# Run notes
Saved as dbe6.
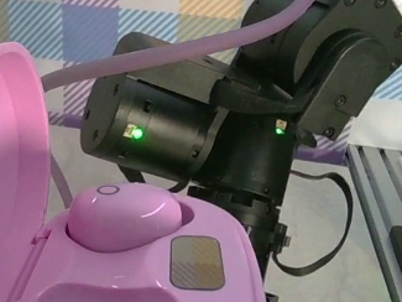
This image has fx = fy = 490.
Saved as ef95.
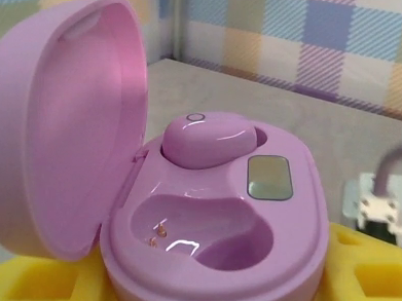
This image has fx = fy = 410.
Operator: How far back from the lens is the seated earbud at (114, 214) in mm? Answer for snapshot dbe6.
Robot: 83
